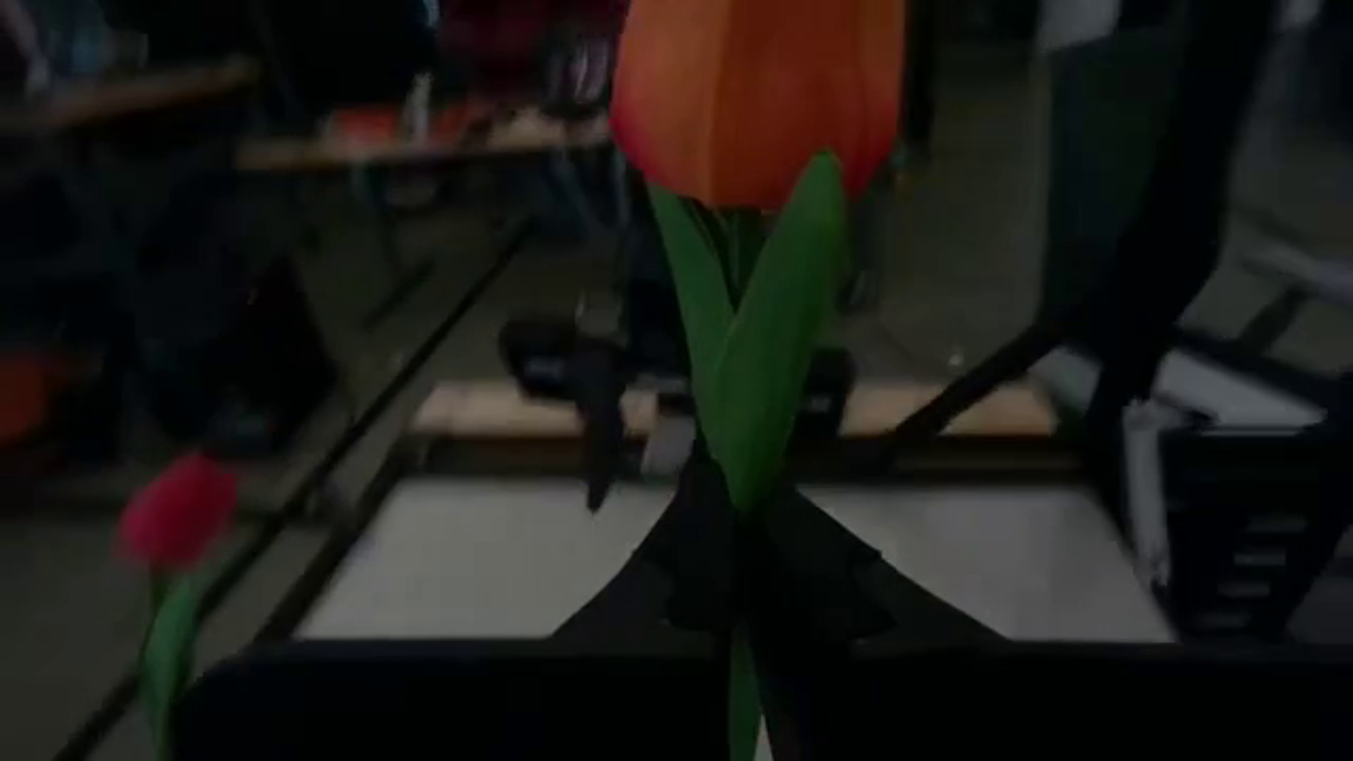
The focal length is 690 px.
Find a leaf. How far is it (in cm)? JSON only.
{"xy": [749, 413], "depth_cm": 9.4}
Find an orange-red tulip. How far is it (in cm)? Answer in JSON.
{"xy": [757, 81], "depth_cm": 8.3}
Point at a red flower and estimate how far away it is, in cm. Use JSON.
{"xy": [176, 516], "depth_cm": 24.7}
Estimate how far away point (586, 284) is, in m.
3.22
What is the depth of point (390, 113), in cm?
281.1
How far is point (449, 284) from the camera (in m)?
3.39
